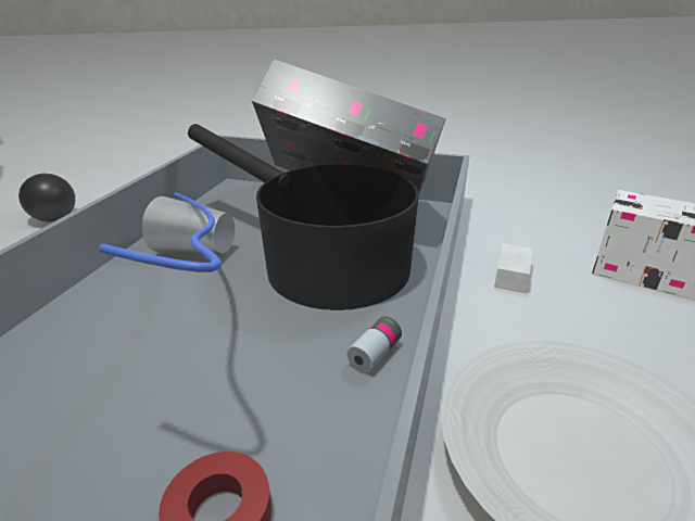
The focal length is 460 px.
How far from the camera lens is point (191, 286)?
1.662ft

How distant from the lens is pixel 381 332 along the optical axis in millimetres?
398

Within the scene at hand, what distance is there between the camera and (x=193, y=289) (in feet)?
1.64

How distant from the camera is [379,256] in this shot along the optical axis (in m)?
0.45

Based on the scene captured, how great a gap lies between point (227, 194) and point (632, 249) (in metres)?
0.55

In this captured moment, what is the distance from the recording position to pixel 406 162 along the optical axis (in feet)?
1.69

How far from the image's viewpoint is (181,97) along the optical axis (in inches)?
54.01

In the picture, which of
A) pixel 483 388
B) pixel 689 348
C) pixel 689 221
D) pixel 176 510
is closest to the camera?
pixel 176 510

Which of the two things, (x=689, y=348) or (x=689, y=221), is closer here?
(x=689, y=348)

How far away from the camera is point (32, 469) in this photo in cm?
31.6

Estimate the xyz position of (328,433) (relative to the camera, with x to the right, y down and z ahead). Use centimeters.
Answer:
(-1.4, 12.7, 33.9)

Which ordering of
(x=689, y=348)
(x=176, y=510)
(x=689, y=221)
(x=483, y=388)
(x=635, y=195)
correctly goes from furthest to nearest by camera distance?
1. (x=635, y=195)
2. (x=689, y=221)
3. (x=689, y=348)
4. (x=483, y=388)
5. (x=176, y=510)

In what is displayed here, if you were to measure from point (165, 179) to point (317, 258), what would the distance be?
1.030 feet

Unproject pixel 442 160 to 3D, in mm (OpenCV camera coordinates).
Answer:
(136, -144, 665)

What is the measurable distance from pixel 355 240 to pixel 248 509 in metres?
0.23

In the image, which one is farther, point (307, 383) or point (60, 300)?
point (60, 300)

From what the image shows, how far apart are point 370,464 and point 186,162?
516 millimetres

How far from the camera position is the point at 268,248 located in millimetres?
472

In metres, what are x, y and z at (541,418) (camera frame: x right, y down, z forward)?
(0.146, 0.119, 0.349)

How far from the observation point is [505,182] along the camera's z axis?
0.77 meters

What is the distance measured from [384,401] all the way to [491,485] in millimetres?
101

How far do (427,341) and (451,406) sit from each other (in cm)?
5.7
